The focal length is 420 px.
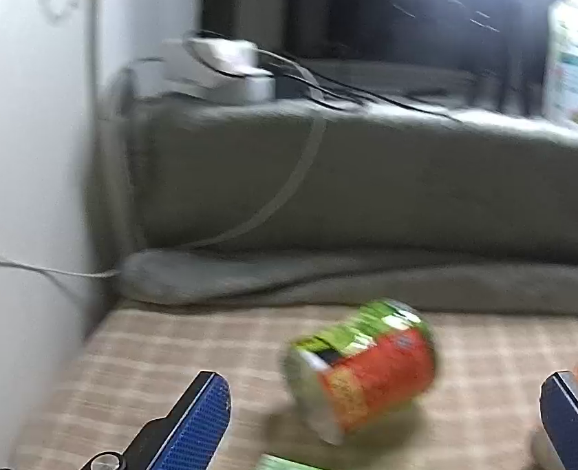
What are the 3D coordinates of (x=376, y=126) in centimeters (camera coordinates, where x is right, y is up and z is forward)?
(8.5, 11.0, 41.0)

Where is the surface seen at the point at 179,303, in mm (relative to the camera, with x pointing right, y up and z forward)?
(-120, -71, 446)

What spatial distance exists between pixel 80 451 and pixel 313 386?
0.659ft

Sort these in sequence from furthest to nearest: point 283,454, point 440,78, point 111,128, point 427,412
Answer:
point 440,78
point 111,128
point 427,412
point 283,454

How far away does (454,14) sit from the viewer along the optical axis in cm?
101.9

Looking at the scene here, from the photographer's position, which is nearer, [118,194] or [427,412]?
[427,412]

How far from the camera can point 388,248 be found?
458 mm

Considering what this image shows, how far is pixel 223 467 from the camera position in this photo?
0.888 feet

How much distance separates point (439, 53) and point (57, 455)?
123.5 cm

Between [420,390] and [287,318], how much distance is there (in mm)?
182

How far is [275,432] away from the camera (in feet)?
0.98

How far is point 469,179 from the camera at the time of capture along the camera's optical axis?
0.41 m

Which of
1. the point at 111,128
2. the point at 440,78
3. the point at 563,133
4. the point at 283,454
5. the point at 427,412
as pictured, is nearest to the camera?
the point at 283,454

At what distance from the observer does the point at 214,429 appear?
0.11 metres

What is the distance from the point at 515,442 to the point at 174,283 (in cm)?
36.3

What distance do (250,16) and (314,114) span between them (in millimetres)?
799

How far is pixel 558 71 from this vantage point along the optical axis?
0.47 metres

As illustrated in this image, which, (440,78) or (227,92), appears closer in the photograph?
(227,92)

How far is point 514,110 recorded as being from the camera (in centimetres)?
46.6

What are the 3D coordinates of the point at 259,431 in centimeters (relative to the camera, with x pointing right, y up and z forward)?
(-2.8, -14.8, 30.2)

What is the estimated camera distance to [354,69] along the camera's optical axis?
3.758ft

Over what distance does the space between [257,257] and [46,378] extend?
27.7 centimetres

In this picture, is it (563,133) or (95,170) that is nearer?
(563,133)
